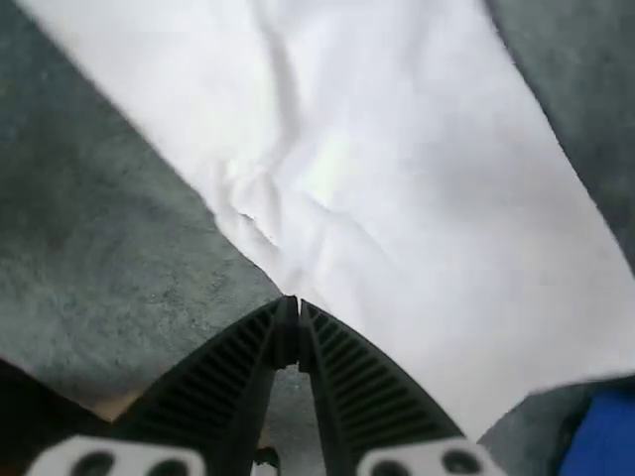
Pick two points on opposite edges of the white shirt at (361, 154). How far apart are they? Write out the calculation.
Physical size ≈ 15.0 cm
Endpoints: (247, 256), (497, 33)
Size in the image = √((497 - 247)² + (256 - 33)²) = 335 px
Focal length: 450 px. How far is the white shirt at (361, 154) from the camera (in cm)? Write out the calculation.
Depth = focal length × physical size / size in the image = 450 × 15.0 / 335 = 20.1 cm
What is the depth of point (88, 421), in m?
0.269
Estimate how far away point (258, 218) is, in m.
0.217
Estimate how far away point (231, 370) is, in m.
0.100
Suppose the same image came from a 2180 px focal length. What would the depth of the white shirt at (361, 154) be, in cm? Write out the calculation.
Depth = focal length × physical size / size in the image = 2180 × 15.0 / 335 = 97.6 cm
